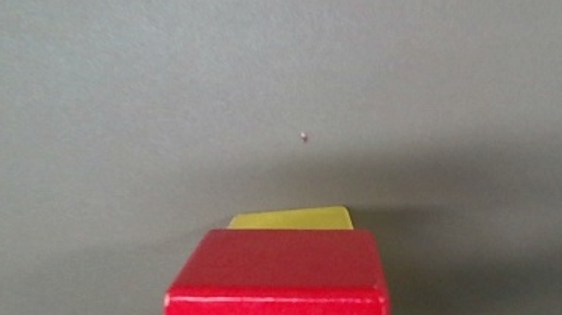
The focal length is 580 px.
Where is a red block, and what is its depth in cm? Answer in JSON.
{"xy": [277, 314], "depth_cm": 13.2}
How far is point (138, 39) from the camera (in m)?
0.242
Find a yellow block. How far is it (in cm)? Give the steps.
Pixel: (307, 218)
Edge pixels: (235, 217), (349, 217)
Span in pixels = 349 - 235 = 114 px
Physical span ≈ 4.9 cm
Distance = focal length · physical span / span in pixels = 580 · 4.9 / 114 = 24.9 cm
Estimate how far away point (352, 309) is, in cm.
13.2
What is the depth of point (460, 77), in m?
0.247
